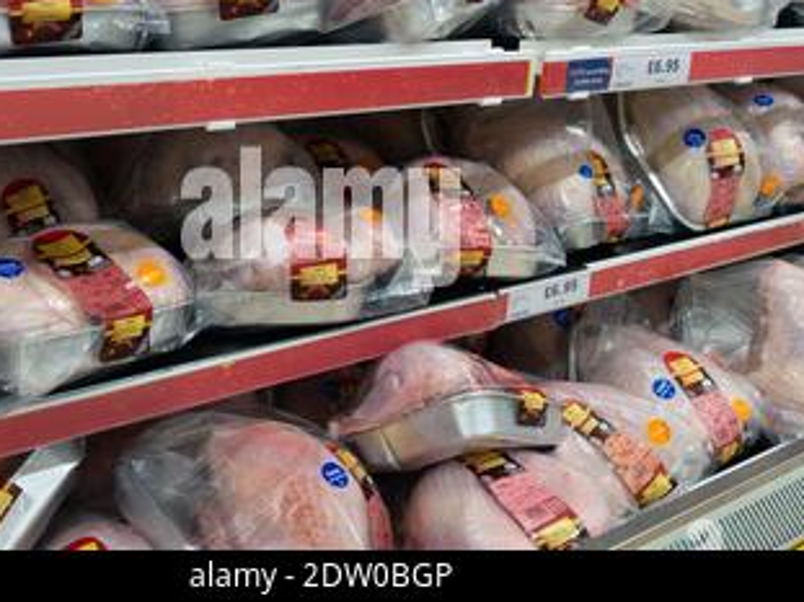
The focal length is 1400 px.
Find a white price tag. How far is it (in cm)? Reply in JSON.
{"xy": [549, 295], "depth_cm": 133.4}
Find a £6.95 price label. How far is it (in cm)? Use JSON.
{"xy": [650, 71], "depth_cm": 133.3}
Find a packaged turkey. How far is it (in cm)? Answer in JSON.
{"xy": [249, 487], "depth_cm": 113.1}
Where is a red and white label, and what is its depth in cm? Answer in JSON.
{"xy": [99, 290], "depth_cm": 107.8}
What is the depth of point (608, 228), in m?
1.41
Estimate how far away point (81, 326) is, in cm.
105.7
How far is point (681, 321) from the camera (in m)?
1.59
